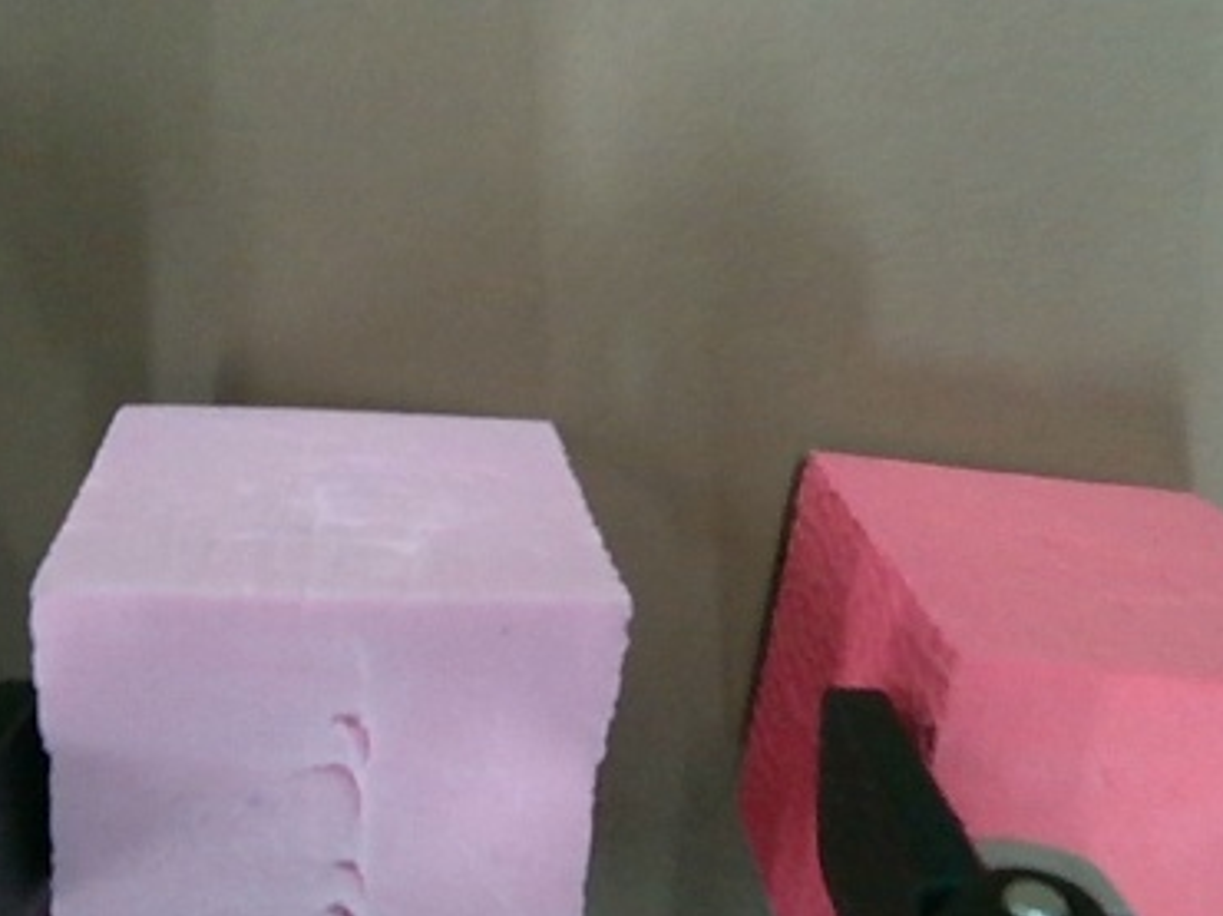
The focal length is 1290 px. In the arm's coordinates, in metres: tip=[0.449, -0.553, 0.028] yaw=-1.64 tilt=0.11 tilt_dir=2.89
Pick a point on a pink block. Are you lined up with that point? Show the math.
Pink block: at (335, 739)
Where the gripper would land: (442, 759)
Gap right in the image: about -0.007 m
Gap up in the image: about 0.021 m
Image right, in the arm's axes = (cos(yaw), sin(yaw)) = (cos(-1.64), sin(-1.64)) = (-0.069, -0.998)
Image up, in the arm's axes = (-sin(yaw), cos(yaw)) = (0.998, -0.069)
Move = gap right * image right + gap up * image up = -0.007 * (-0.069, -0.998) + 0.021 * (0.998, -0.069) = (0.021, 0.006) m
Goal = tip + move = (0.449, -0.553) + (0.021, 0.006) = (0.470, -0.547) m
Length of the move = sqrt(0.021^2 + 0.006^2) = 0.022 m
Lined up (within 0.02 m)? 0.022 >= 0.02, so no
